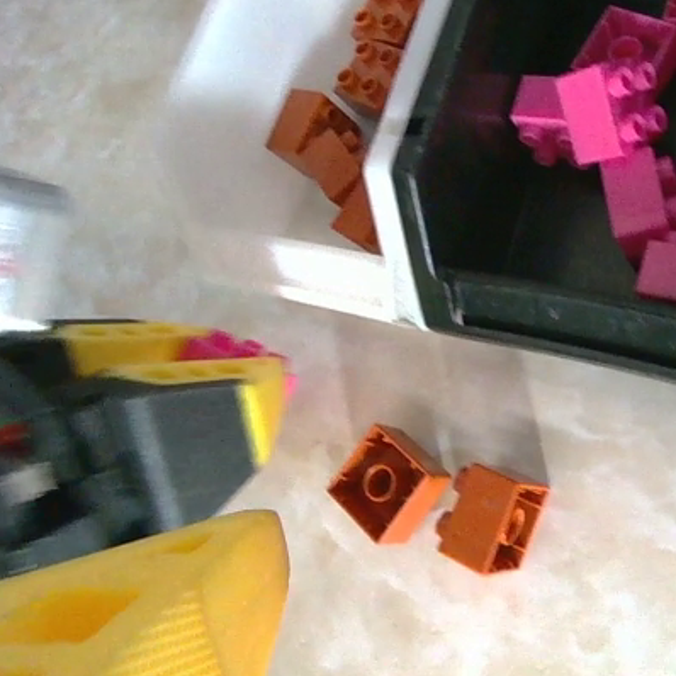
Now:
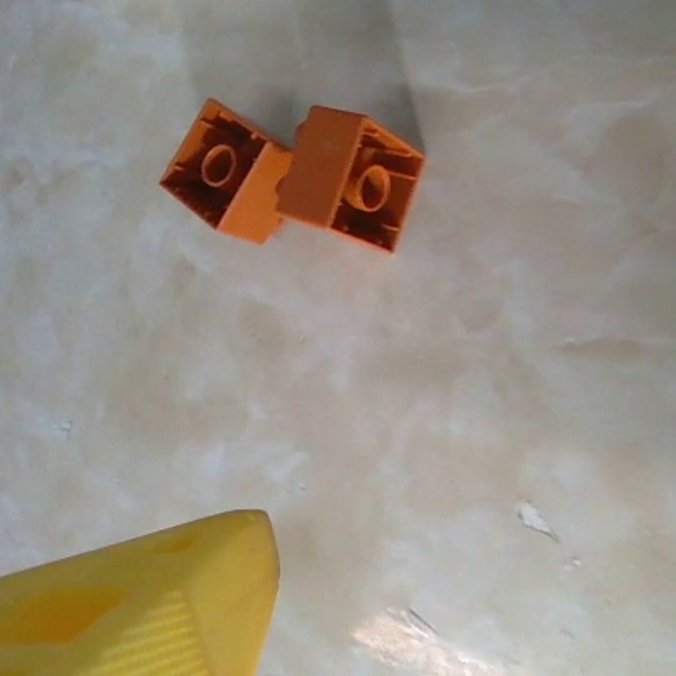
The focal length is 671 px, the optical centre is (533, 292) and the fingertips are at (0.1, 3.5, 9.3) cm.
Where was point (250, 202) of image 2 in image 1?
[405, 519]
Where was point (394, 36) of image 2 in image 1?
[524, 373]
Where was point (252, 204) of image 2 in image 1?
[406, 521]
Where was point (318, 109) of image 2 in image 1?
[478, 467]
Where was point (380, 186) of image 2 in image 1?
[517, 521]
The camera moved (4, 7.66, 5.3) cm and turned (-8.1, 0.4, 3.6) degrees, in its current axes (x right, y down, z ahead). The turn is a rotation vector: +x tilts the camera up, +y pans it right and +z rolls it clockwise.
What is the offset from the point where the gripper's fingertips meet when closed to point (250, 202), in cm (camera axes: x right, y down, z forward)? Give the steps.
Match in image 1: (405, 519)
Lens distortion: small
Corrected for the turn = (405, 519) rotated by (8.1, -0.4, -3.6) degrees = (416, 425)
Shift in y = 425 - 202 = 223 px
Pixels from centre = 425 - 292 = 133 px
Depth = (focal length * move down - pixels from centre * move ahead) / shift = (671 * 7.66 - 133 * 5.3) / 223 = (5139.86 - 704.9) / 223 = 4434.96 / 223 = 19.9 cm
Right of the camera = (x - centre x) * depth / focal length = (250 - 533) * 19.9 / 671 = -8.4 cm
Down from the camera = (y - centre y) * depth / focal length = (202 - 292) * 19.9 / 671 = -2.7 cm
Offset = (right, down, depth) - fingertips = (-8.4, -2.7, 19.9) - (0.1, 3.5, 9.3) = (-8.5, -6.2, 10.6) cm
Between the fingers? no
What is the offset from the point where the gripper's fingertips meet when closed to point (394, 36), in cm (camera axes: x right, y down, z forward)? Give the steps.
Match in image 1: (524, 373)
Lens distortion: small
Corrected for the turn = (524, 373) rotated by (8.1, -0.4, -3.6) degrees = (521, 278)
Shift in y = 278 - 36 = 242 px
Pixels from centre = 278 - 292 = -14 px
Depth = (focal length * move down - pixels from centre * move ahead) / shift = (671 * 7.66 - (-14) * 5.3) / 242 = (5139.86 - (-74.2)) / 242 = 5214.06 / 242 = 21.5 cm
Right of the camera = (x - centre x) * depth / focal length = (394 - 533) * 21.5 / 671 = -4.5 cm
Down from the camera = (y - centre y) * depth / focal length = (36 - 292) * 21.5 / 671 = -8.2 cm
Offset = (right, down, depth) - fingertips = (-4.5, -8.2, 21.5) - (0.1, 3.5, 9.3) = (-4.6, -11.7, 12.2) cm
Between the fingers? no
